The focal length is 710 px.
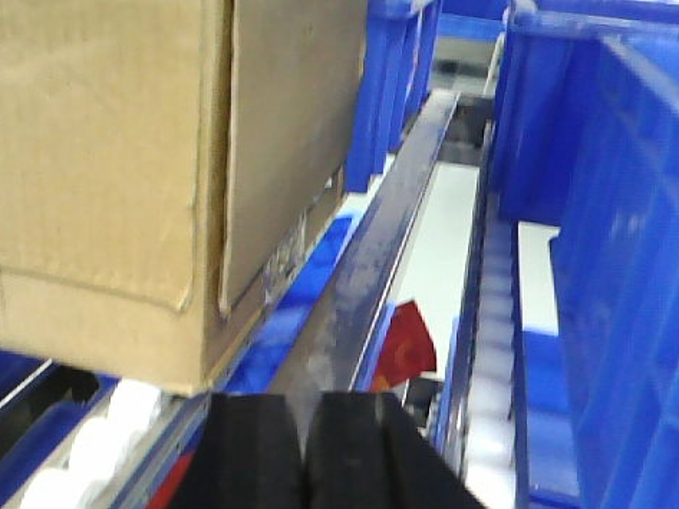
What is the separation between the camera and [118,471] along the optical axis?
11.97 inches

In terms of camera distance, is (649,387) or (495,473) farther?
(495,473)

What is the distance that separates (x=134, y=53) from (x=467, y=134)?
2.196ft

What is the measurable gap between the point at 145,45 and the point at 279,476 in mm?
222

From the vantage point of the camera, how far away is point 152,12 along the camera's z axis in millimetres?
266

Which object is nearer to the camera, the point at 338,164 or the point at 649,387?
the point at 649,387

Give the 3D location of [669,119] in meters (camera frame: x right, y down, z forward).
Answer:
(0.134, -0.055, 0.298)

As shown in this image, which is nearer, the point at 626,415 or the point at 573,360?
the point at 626,415

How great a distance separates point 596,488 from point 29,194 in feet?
0.887

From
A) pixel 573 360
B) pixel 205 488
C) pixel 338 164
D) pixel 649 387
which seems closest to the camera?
pixel 205 488

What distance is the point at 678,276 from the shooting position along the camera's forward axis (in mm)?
253

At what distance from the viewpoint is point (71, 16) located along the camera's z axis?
0.271 metres

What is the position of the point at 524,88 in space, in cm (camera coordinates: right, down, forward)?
(15.3, -13.8, 59.7)

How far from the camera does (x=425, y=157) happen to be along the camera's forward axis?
0.686 metres

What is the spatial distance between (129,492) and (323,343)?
0.130 metres

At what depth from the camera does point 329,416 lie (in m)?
0.106

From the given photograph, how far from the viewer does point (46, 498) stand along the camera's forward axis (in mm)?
282

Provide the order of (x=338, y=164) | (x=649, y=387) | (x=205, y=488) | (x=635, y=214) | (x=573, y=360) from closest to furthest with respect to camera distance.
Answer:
(x=205, y=488) → (x=649, y=387) → (x=635, y=214) → (x=573, y=360) → (x=338, y=164)

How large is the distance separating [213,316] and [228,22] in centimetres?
13.6

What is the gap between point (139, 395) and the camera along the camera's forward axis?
0.340 metres

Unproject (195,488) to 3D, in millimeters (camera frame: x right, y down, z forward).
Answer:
(-18, 29, 88)

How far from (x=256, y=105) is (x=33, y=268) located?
128 millimetres

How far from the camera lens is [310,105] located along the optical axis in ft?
1.462
